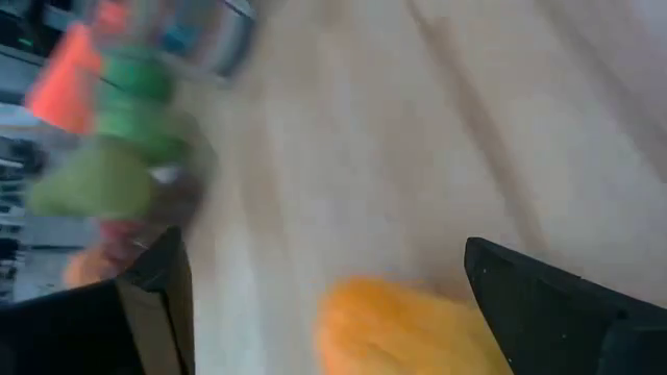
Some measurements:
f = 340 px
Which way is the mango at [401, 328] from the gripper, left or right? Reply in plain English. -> Hmm, right.
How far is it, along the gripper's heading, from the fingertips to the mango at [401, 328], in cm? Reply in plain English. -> Still 1.7 centimetres.
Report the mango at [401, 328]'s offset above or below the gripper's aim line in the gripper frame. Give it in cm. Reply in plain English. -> 4.8 centimetres down in the wrist view.
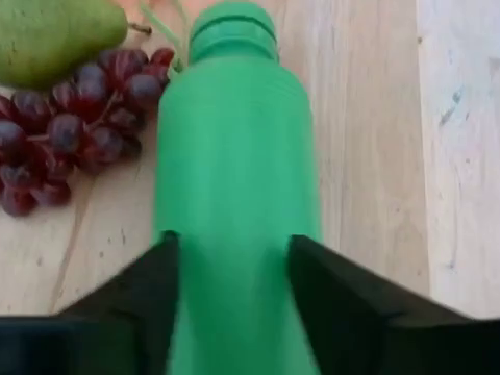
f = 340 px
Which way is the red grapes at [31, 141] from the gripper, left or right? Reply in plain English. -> Hmm, left.
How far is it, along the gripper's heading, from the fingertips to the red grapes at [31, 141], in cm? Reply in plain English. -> Still 6.9 centimetres.
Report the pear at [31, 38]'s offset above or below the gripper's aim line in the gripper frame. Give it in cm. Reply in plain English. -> 6.8 centimetres up in the wrist view.
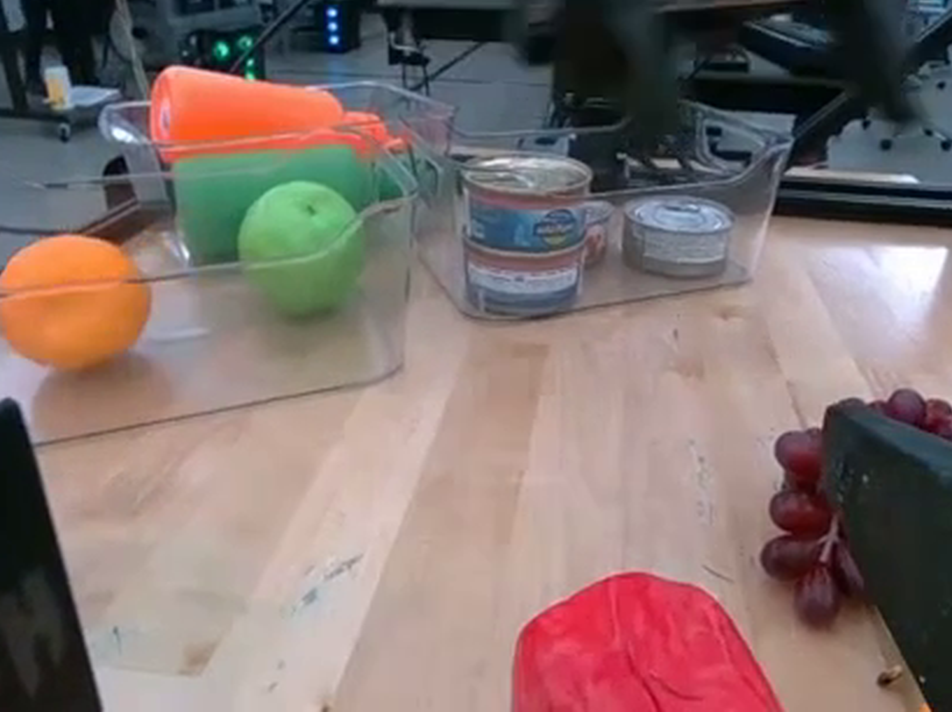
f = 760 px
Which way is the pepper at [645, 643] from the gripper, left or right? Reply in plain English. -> Hmm, right.
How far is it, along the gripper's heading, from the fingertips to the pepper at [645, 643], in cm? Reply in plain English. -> Still 5.7 centimetres.
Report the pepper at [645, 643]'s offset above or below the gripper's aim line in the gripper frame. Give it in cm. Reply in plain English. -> 9.6 centimetres down in the wrist view.
